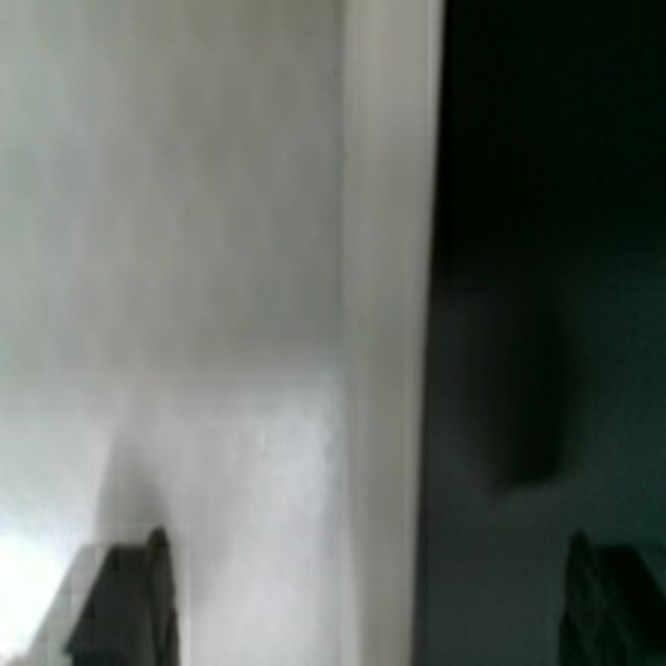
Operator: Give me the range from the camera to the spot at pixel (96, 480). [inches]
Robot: 3.6 inches.
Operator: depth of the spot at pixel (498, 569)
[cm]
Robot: 10.5 centimeters.
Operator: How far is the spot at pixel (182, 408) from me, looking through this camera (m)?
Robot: 0.090 meters.
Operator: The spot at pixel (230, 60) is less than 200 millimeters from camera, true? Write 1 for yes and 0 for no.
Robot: 1
